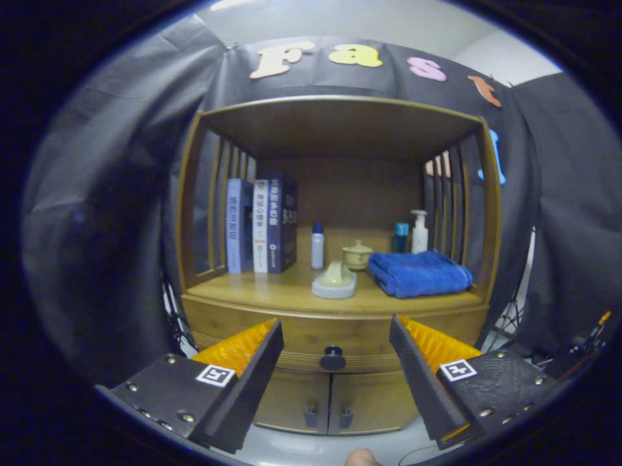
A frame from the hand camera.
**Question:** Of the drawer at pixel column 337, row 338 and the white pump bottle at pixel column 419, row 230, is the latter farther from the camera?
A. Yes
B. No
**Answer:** A

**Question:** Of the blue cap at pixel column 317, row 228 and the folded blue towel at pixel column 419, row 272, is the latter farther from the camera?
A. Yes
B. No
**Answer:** B

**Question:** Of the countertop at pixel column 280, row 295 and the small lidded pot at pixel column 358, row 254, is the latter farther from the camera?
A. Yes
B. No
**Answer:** A

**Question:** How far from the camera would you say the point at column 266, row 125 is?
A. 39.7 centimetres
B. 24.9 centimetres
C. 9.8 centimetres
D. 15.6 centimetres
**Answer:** A

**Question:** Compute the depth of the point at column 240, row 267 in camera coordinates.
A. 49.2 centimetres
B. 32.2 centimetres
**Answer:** A

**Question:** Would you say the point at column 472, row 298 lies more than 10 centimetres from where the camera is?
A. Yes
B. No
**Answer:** A

